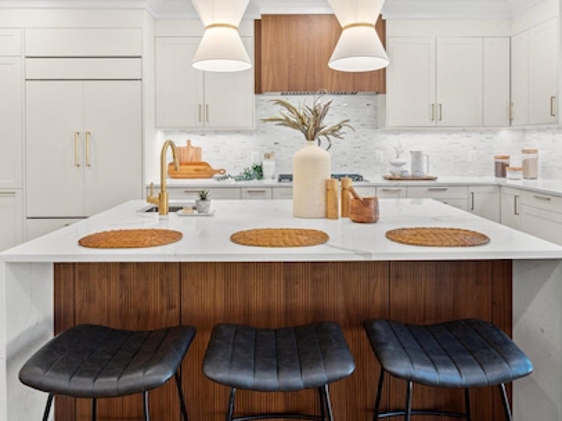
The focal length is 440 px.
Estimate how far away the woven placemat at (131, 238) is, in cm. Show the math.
Endpoints: (79, 239), (182, 237)
True size ≈ 38.0 cm
Apparent size = √((182 - 79)² + (239 - 237)²) = 103 px
Depth = focal length × true size / apparent size = 440 × 38.0 / 103 = 162.3 cm
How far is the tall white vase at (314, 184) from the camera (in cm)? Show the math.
Endpoints: (311, 141), (311, 218)
True size ≈ 36.0 cm
Apparent size = 218 - 141 = 77 px
Depth = focal length × true size / apparent size = 440 × 36.0 / 77 = 205.7 cm
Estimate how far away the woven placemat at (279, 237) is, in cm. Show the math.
Endpoints: (230, 237), (329, 237)
True size ≈ 36.2 cm
Apparent size = 329 - 230 = 99 px
Depth = focal length × true size / apparent size = 440 × 36.2 / 99 = 160.9 cm
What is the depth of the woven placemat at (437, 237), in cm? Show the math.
Endpoints: (386, 237), (488, 237)
True size ≈ 37.1 cm
Apparent size = 488 - 386 = 102 px
Depth = focal length × true size / apparent size = 440 × 37.1 / 102 = 160.0 cm
